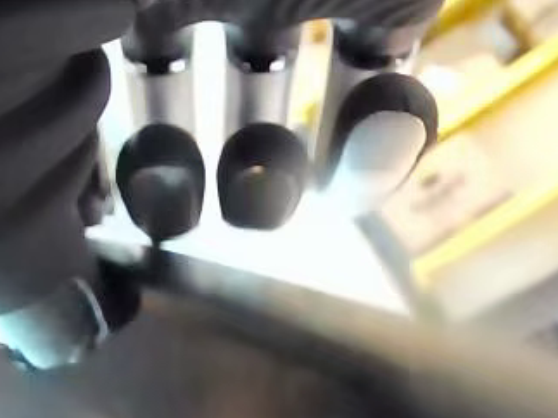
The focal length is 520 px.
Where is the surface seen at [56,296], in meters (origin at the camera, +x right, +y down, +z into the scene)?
(-0.038, 0.015, 0.084)

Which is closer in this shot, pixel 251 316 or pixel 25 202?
pixel 25 202

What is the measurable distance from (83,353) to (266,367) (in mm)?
39

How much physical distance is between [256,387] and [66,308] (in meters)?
0.046

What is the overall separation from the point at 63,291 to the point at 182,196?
3.5 centimetres

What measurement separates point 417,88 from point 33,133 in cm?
7.7

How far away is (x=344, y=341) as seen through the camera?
110mm

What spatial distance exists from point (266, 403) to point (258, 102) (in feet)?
0.217

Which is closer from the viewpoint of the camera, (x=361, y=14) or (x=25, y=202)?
(x=25, y=202)

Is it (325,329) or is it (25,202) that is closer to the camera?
(25,202)

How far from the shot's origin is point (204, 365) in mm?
118

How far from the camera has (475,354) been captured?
0.339ft

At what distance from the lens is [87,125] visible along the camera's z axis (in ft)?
0.221

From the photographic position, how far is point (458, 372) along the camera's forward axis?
4.05 inches

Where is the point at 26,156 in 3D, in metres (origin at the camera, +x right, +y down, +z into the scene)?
(-0.030, -0.007, 0.059)

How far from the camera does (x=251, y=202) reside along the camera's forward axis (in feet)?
0.386

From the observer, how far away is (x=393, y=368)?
0.106 m

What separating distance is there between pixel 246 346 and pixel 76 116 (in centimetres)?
6.9

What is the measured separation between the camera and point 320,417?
0.107 m

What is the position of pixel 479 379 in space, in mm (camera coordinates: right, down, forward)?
(35, 31, 102)

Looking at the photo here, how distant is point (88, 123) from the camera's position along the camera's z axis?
2.66 inches
